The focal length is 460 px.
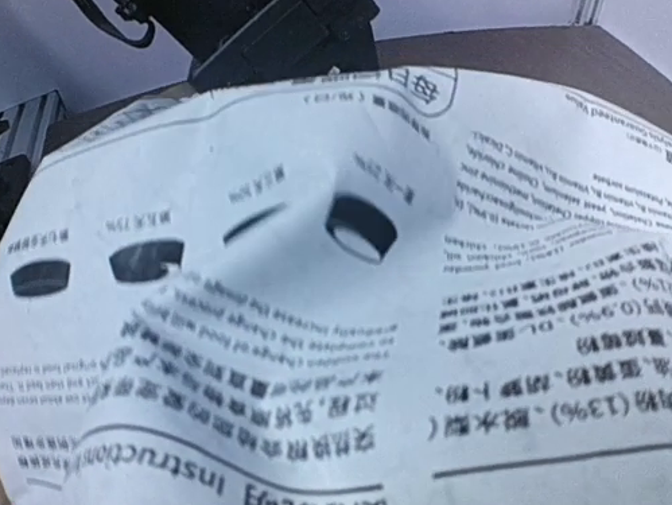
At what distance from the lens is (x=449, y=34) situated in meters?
0.47

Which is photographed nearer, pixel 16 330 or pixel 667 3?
pixel 16 330

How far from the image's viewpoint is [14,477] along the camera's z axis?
7.9cm

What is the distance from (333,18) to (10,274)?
12.1 centimetres

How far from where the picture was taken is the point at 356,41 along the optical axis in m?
0.15

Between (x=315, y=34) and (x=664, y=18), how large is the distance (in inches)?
23.07

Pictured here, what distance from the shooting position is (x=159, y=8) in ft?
0.47

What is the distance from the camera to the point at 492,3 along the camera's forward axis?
51.8 cm

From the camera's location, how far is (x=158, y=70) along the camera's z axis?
451 mm

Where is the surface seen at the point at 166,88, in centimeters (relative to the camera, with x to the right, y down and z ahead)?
(-19.0, -18.5, 46.7)

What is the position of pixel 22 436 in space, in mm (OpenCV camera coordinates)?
(-71, 41, 81)

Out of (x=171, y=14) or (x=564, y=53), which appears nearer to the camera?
(x=171, y=14)

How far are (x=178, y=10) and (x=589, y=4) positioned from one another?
0.65 m

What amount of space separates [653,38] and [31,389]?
2.334 feet

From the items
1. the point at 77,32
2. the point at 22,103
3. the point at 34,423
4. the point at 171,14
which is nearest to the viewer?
the point at 34,423

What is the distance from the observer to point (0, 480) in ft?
0.26

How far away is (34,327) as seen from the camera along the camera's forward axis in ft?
0.28

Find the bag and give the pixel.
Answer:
(373, 346)
